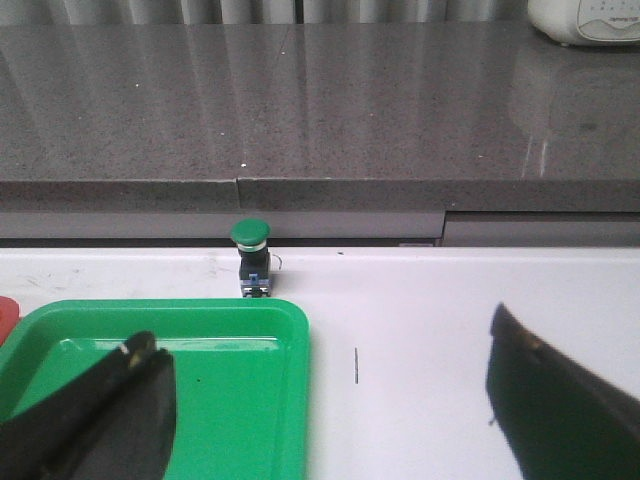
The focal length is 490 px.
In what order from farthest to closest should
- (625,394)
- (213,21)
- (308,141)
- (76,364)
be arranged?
1. (213,21)
2. (308,141)
3. (76,364)
4. (625,394)

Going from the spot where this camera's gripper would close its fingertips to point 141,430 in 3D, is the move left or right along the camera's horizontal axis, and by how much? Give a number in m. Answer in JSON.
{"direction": "left", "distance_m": 0.038}

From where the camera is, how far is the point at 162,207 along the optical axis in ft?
1.76

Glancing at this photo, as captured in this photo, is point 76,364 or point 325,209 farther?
point 325,209

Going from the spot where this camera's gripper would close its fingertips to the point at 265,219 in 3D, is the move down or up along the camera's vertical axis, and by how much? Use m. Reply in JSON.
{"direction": "up", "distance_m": 0.042}

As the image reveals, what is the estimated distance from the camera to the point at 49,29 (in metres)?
0.99

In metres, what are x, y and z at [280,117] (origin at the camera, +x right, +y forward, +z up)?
(-0.047, 0.636, 0.143)

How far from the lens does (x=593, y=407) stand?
77 millimetres

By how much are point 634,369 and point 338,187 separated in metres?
0.31

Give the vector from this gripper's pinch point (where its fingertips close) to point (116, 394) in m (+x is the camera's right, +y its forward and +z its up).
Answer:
(-0.040, -0.026, 0.002)

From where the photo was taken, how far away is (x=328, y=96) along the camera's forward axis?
2.259 ft

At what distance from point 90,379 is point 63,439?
17 millimetres

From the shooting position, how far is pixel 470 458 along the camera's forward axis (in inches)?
14.39

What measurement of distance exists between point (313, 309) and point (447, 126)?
0.28 metres

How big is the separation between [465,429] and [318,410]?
115 millimetres

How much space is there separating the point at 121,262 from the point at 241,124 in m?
0.22

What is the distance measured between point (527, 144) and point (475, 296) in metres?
0.19

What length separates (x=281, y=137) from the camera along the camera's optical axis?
1.928 feet

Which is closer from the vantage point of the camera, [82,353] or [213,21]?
[82,353]

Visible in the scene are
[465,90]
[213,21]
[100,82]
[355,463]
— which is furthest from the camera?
[213,21]

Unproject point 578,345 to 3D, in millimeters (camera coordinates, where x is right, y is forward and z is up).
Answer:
(234, 445, -105)

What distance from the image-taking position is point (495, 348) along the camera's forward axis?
111 mm

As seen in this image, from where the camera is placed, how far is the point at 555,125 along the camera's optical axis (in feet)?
1.96

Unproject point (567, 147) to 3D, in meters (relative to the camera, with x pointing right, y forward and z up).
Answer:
(0.279, 0.553, 0.090)

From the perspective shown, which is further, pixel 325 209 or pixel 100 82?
pixel 100 82

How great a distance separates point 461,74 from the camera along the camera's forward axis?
0.74 m

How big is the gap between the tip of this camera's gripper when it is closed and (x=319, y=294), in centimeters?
39.1
